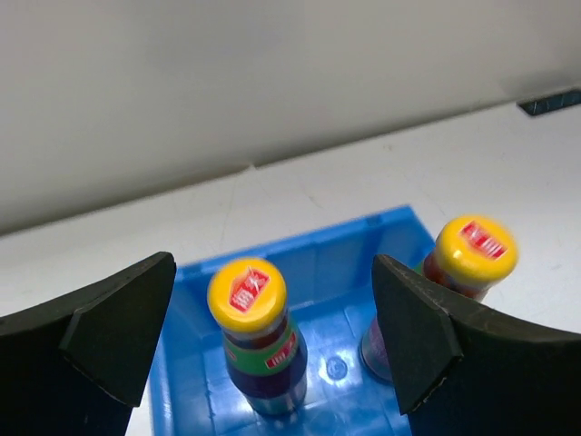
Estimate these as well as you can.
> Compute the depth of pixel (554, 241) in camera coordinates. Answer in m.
roughly 0.375m
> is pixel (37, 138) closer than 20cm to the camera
no
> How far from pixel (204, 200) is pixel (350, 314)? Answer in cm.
roughly 21.3cm
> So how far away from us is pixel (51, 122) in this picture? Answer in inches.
roughly 13.3in
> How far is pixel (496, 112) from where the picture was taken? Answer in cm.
roughly 49.2cm
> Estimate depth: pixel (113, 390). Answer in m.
roughly 0.100m
